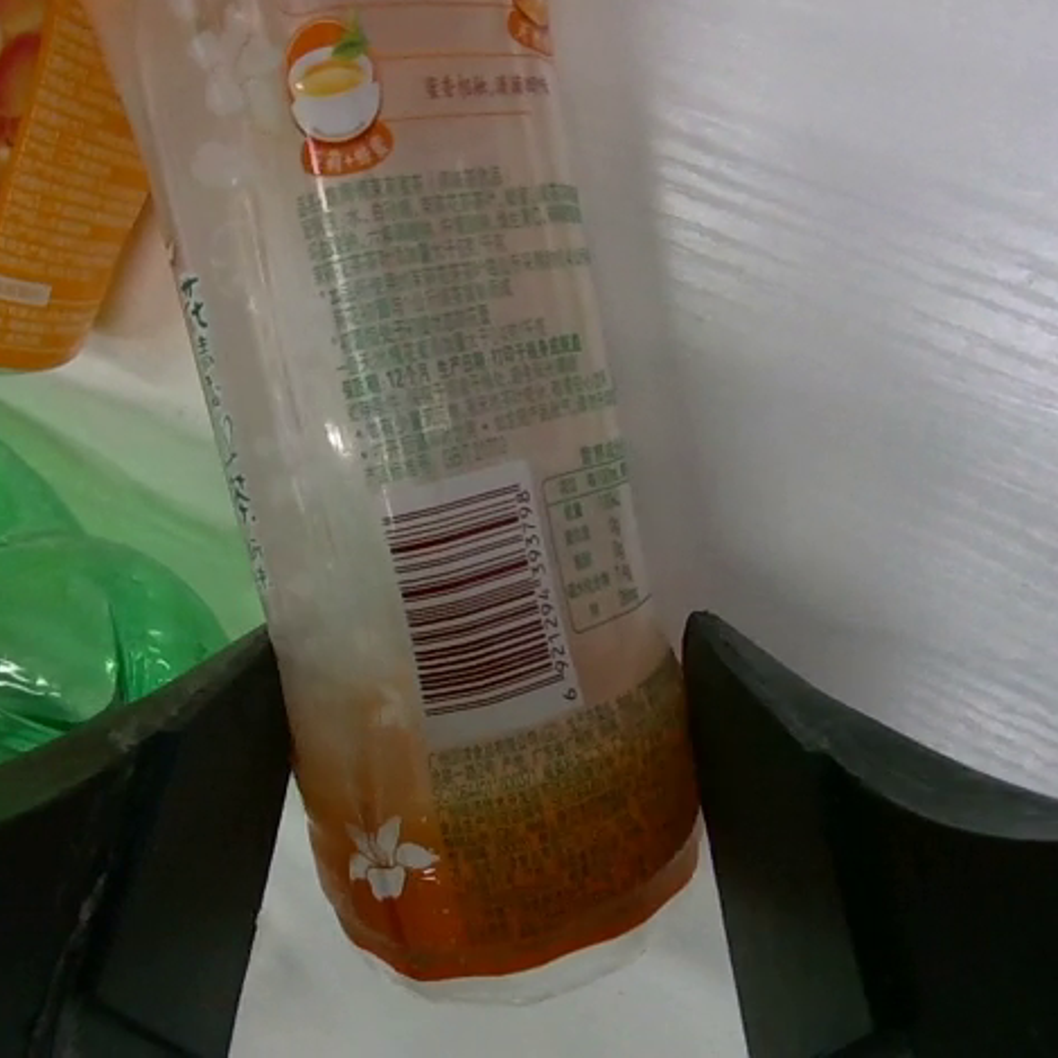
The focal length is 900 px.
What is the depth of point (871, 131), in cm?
13.7
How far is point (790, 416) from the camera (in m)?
0.151
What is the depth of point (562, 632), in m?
0.111
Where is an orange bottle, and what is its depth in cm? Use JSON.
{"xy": [454, 427], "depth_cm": 10.5}
